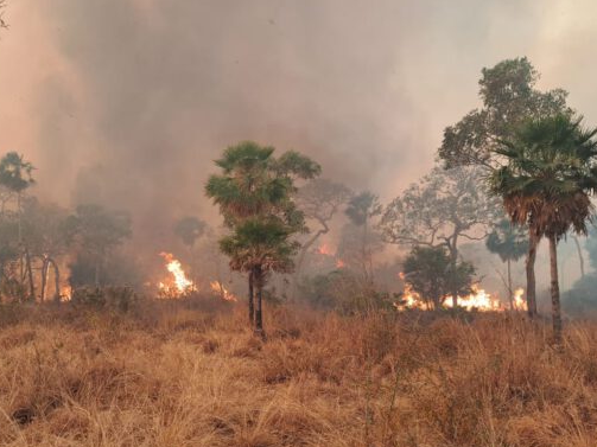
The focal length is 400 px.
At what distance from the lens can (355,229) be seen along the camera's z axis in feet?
262

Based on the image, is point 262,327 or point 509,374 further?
point 262,327

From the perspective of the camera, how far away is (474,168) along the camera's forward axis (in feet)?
166

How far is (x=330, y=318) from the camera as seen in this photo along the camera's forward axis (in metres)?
13.2

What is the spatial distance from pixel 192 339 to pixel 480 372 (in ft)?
26.8

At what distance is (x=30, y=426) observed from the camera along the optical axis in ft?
13.3

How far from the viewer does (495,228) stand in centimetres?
5028

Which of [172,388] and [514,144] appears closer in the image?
[172,388]

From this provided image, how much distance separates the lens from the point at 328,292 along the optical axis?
33.9 meters

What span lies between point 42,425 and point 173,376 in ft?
6.75

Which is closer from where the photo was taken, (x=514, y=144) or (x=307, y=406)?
(x=307, y=406)

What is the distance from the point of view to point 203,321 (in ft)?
53.2

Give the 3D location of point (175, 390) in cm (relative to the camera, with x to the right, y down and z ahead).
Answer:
(-175, 237, 545)

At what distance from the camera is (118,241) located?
5816 cm

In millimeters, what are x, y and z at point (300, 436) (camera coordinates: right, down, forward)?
(8, 2343, 4354)

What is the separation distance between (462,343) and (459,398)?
493 centimetres

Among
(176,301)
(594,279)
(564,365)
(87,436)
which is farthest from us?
(594,279)

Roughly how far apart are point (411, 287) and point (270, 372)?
101 ft

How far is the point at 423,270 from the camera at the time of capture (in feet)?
115

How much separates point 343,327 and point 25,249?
170 ft

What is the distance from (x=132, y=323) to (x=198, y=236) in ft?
218

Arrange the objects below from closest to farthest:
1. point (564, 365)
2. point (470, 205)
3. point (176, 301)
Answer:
point (564, 365)
point (176, 301)
point (470, 205)

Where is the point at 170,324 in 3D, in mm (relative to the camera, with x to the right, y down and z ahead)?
(-4877, 3832, 14652)
